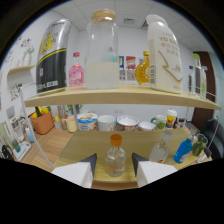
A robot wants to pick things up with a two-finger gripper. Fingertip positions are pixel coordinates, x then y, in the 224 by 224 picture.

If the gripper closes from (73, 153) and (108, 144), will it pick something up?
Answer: No

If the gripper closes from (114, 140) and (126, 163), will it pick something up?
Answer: Yes

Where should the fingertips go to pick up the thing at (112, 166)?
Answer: [[103, 154], [128, 151]]

